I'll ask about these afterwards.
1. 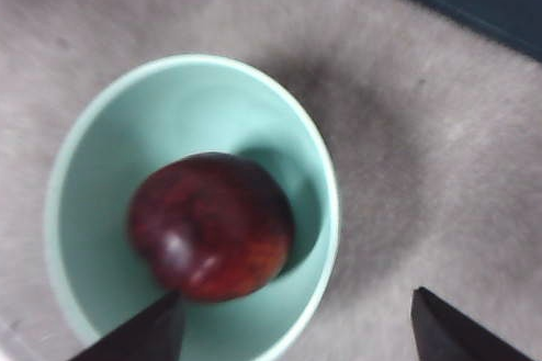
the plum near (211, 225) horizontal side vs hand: left
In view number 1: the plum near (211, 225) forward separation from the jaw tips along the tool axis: 2 in
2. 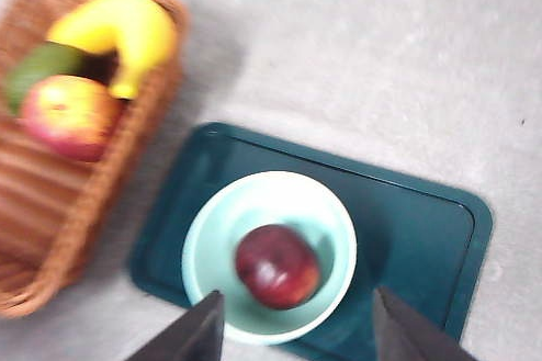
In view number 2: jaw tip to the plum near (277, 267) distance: 8 in
